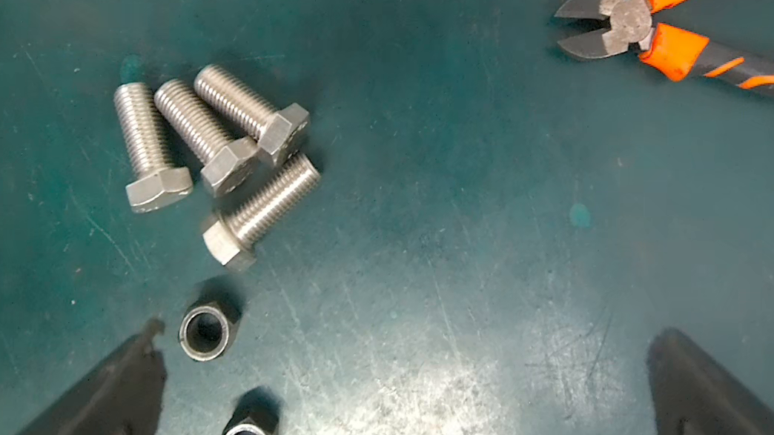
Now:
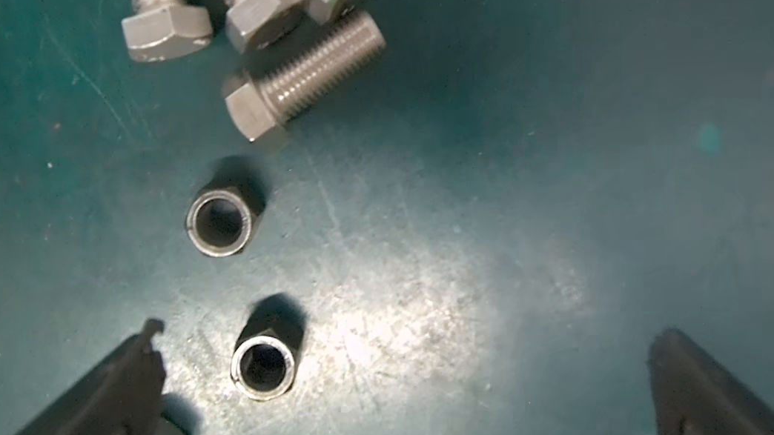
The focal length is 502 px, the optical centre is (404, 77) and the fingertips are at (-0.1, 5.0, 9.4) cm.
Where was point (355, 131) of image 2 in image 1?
[307, 245]
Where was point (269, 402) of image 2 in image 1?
out of view
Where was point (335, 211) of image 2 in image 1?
[296, 312]
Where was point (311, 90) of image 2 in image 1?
[266, 219]
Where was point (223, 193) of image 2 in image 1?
[207, 308]
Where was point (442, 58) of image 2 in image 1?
[368, 180]
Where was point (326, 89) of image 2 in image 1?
[278, 216]
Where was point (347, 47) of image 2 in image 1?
[291, 182]
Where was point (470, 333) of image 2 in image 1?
[413, 403]
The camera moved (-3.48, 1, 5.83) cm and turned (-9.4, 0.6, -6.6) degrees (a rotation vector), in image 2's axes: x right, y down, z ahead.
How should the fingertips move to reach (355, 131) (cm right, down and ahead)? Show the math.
In image 1: (307, 245)
Lens distortion: small
Corrected for the turn = (307, 245) rotated by (9.4, -0.6, 6.6) degrees = (292, 146)
Disparity in x = 292 − 355 = -63 px
Pixels from centre = 292 − 404 = -112 px
Depth = (focal length × move right − pixels from centre × move ahead) ÷ disparity = (502 × (-3.48) − (-112) × 5.83) ÷ (-63) = (-1746.96 − (-652.96)) ÷ (-63) = -1094 ÷ (-63) = 17.4 cm
Right of the camera = (x − centre x) × depth ÷ focal length = (355 − 404) × 17.4 ÷ 502 = -1.7 cm
Down from the camera = (y − centre y) × depth ÷ focal length = (131 − 77) × 17.4 ÷ 502 = 1.9 cm
Offset = (right, down, depth) − fingertips = (-1.7, 1.9, 17.4) − (-0.1, 5.0, 9.4) = (-1.6, -3.1, 8.0) cm
Would closing now pinch that exact spot? no
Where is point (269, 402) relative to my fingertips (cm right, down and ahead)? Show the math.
In image 1: out of view, so can't triangulate
Depth by eye ≈ 17.7 cm
Right of the camera ≈ -4.8 cm
Down from the camera ≈ 10.8 cm
Offset = (right, down, depth) − fingertips = (-4.8, 10.8, 17.7) − (-0.1, 5.0, 9.4) = (-4.7, 5.8, 8.3) cm
Would closing now pinch that exact spot? no
